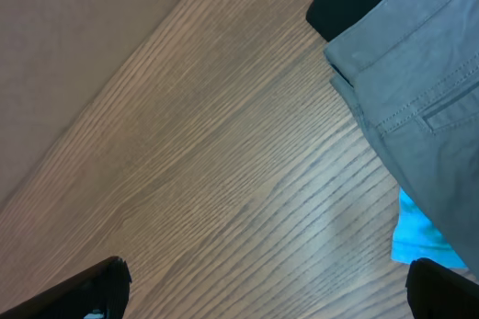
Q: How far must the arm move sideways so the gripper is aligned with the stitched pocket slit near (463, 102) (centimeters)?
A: 14.7 cm to the right
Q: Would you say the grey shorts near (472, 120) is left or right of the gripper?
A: right
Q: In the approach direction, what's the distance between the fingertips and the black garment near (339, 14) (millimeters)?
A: 243 mm
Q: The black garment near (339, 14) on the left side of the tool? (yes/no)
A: no
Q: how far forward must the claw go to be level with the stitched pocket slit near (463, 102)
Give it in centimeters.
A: 15.2 cm
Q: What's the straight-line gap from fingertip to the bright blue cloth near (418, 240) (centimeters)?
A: 20.0 cm
